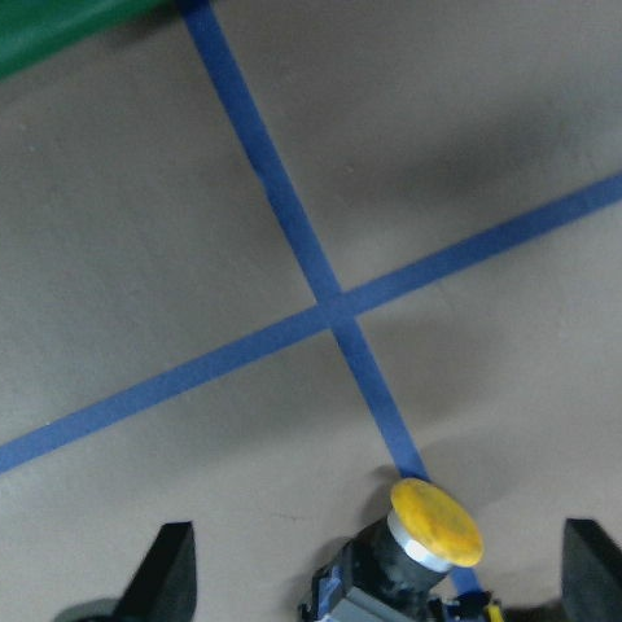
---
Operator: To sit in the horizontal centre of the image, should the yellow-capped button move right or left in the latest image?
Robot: left
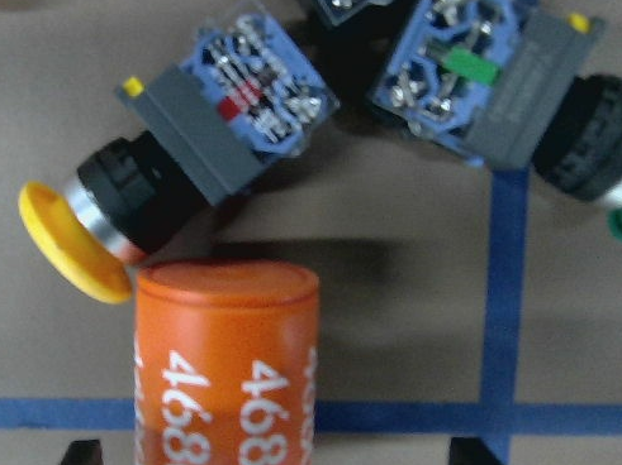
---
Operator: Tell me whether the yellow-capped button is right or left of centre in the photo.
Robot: left
